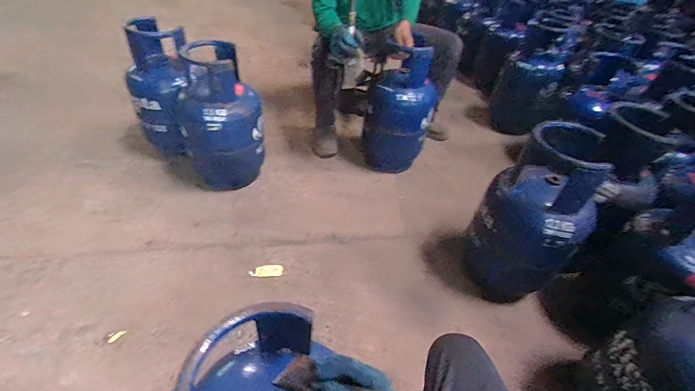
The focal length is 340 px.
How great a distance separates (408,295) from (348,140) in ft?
2.918

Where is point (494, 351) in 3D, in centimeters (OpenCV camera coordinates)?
(46.0, 48.9, 106.5)

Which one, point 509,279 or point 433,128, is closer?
point 509,279

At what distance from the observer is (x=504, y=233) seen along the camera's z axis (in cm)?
101.7

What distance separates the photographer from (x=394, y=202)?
1555mm

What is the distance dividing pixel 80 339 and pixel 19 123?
135.1 cm

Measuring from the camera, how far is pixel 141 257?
1123mm

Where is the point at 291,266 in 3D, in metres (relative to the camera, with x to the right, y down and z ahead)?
(-0.192, 0.245, 1.171)

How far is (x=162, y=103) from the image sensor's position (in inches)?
52.13

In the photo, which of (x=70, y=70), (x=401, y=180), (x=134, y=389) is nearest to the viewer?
(x=134, y=389)

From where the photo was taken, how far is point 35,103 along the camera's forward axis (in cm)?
179.8

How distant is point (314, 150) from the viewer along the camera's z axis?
64.66 inches

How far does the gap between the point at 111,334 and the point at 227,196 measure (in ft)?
2.014

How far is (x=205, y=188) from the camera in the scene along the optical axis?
1.459 metres

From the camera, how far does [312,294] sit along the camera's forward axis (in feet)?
3.663

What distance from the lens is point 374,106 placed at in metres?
1.505

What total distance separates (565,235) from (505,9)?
1.969m

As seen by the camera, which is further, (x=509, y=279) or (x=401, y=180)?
(x=401, y=180)

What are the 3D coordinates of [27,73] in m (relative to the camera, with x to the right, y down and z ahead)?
(-1.923, -0.733, 2.047)

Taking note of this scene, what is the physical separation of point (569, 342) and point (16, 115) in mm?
2573

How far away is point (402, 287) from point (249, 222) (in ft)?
2.053

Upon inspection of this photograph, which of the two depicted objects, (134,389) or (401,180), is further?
(401,180)

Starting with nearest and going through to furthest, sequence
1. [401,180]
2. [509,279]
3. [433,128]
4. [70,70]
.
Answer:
[509,279] < [401,180] < [433,128] < [70,70]
